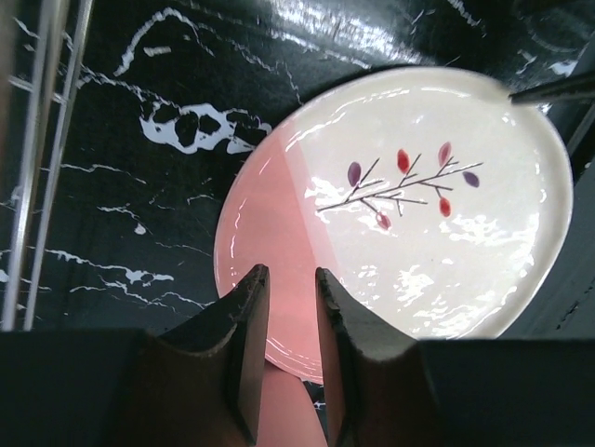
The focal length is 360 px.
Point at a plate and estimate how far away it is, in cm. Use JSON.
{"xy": [416, 185], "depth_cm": 19.7}
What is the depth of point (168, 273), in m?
0.212
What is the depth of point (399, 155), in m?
0.188
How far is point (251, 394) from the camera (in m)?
0.092
